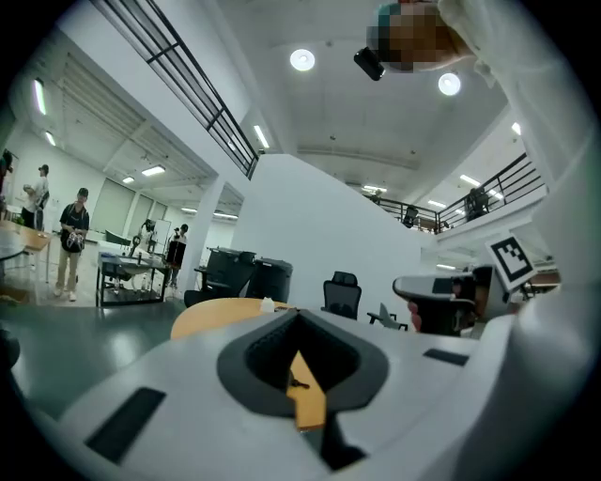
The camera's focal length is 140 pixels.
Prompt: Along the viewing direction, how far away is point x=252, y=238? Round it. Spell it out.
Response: two hundred seventy-four centimetres

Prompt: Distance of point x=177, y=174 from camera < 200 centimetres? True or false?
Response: false

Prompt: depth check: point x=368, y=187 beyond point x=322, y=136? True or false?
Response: true

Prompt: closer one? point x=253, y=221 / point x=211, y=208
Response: point x=211, y=208

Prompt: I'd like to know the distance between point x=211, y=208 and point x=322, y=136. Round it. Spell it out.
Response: four hundred fifty-eight centimetres

